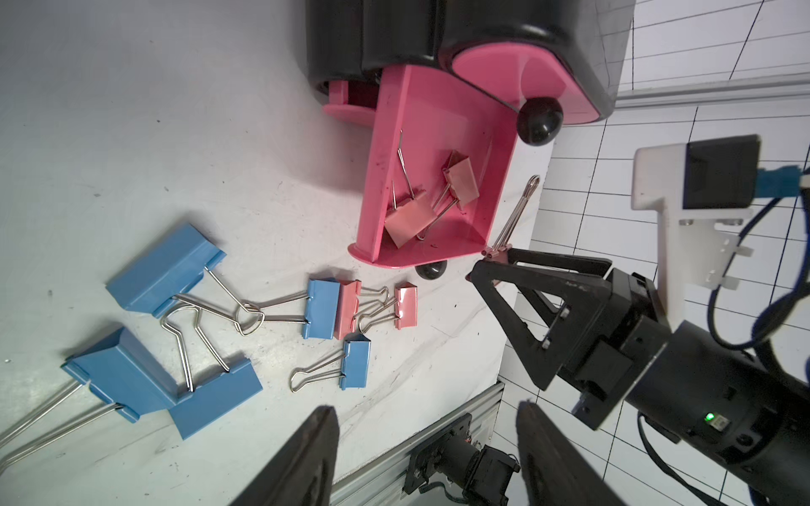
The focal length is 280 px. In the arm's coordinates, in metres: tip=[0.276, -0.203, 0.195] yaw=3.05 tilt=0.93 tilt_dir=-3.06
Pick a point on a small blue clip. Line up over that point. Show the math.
Small blue clip: pixel (167, 271)
Spot straight below the gripper: (213, 279)
Error right in the image ≈ -0.025 m
Error up in the image ≈ 0.017 m
Image right, in the arm's axes = (cos(yaw), sin(yaw)) = (cos(3.05), sin(3.05)) = (-0.996, 0.091)
Image up, in the arm's axes = (-sin(yaw), cos(yaw)) = (-0.091, -0.996)
Move = error right · image right + error up · image up = -0.025 · (-0.996, 0.091) + 0.017 · (-0.091, -0.996) = (0.023, -0.019) m
Goal = tip + move = (0.276, -0.203) + (0.023, -0.019) = (0.299, -0.222) m
Length of the move = √(0.023² + (-0.019)²) = 0.030 m
Lined up already (within 0.02 m)? 0.030 ≥ 0.02, so no
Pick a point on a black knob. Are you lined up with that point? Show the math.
Black knob: pixel (541, 111)
Spot straight below the gripper: (213, 279)
Error right in the image ≈ 0.149 m
Error up in the image ≈ 0.100 m
Image right, in the arm's axes = (cos(yaw), sin(yaw)) = (cos(3.05), sin(3.05)) = (-0.996, 0.091)
Image up, in the arm's axes = (-sin(yaw), cos(yaw)) = (-0.091, -0.996)
Move = error right · image right + error up · image up = 0.149 · (-0.996, 0.091) + 0.100 · (-0.091, -0.996) = (-0.158, -0.086) m
Goal = tip + move = (0.276, -0.203) + (-0.158, -0.086) = (0.118, -0.289) m
Length of the move = √((-0.158)² + (-0.086)²) = 0.180 m
Lined up (within 0.02 m)? 0.180 ≥ 0.02, so no
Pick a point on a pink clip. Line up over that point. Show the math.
Pink clip: pixel (406, 290)
Spot straight below the gripper: (213, 279)
Error right in the image ≈ 0.188 m
Error up in the image ≈ -0.076 m
Image right, in the arm's axes = (cos(yaw), sin(yaw)) = (cos(3.05), sin(3.05)) = (-0.996, 0.091)
Image up, in the arm's axes = (-sin(yaw), cos(yaw)) = (-0.091, -0.996)
Move = error right · image right + error up · image up = 0.188 · (-0.996, 0.091) + (-0.076) · (-0.091, -0.996) = (-0.180, 0.093) m
Goal = tip + move = (0.276, -0.203) + (-0.180, 0.093) = (0.096, -0.110) m
Length of the move = √((-0.180)² + 0.093²) = 0.203 m
Lined up already (within 0.02 m)? 0.203 ≥ 0.02, so no
